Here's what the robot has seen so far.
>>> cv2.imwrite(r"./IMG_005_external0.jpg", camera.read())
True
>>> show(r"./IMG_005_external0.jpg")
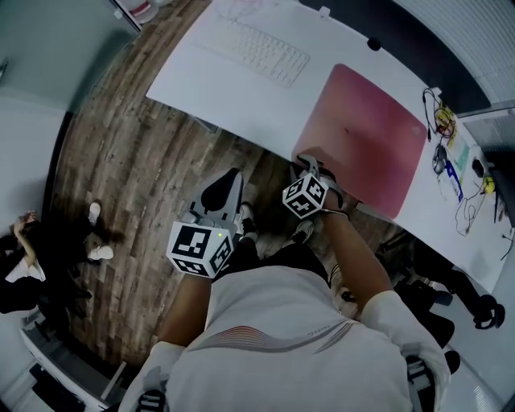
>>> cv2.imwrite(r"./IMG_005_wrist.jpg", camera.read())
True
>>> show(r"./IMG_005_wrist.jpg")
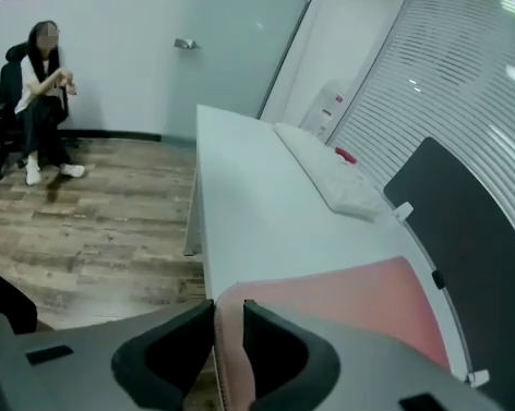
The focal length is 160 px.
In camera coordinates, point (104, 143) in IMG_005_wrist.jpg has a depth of 1.193 meters.
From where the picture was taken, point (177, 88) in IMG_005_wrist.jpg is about 1.187 meters away.
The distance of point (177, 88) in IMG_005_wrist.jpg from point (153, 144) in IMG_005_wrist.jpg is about 0.619 meters.
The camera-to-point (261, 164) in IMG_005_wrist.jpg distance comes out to 0.282 meters.
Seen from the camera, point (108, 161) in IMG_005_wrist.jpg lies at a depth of 1.063 meters.
